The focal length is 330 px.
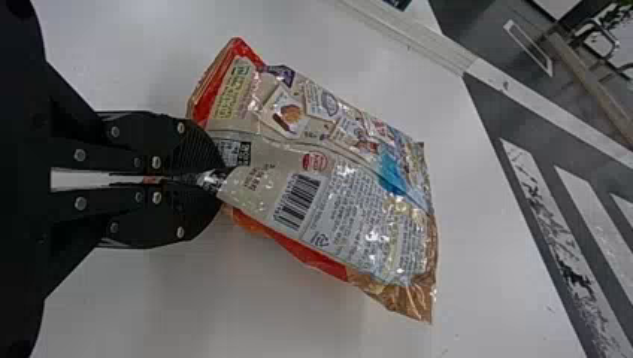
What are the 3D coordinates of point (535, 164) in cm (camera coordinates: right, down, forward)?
(176.1, -10.6, 265.3)

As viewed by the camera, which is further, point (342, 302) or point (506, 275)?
point (506, 275)

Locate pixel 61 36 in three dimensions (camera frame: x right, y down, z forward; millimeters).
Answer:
(-202, -110, 250)

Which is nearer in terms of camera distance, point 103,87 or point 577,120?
point 103,87

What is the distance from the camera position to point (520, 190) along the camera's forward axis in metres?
2.25

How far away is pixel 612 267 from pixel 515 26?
508.2 cm

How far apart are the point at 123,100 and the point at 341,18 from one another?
0.38m

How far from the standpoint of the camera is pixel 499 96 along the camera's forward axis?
124.80 inches

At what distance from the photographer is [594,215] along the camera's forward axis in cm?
270.1

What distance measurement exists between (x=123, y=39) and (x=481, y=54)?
4.11 metres

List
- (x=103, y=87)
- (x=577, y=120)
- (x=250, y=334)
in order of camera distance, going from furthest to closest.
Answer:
(x=577, y=120) > (x=103, y=87) > (x=250, y=334)

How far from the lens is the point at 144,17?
11.99 inches

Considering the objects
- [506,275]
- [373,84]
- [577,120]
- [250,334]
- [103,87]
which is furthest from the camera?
[577,120]

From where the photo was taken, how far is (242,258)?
0.744 feet

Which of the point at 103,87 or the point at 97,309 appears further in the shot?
the point at 103,87

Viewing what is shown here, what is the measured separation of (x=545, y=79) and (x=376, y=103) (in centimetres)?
539.6

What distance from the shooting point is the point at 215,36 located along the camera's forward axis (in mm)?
343

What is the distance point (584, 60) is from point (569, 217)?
21.001 feet

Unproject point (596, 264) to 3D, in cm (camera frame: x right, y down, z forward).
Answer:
(189.5, 60.2, 221.6)

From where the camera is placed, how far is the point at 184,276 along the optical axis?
201 mm

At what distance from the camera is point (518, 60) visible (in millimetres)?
4426

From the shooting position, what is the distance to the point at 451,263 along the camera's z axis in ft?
1.08

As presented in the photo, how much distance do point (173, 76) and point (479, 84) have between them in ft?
10.91
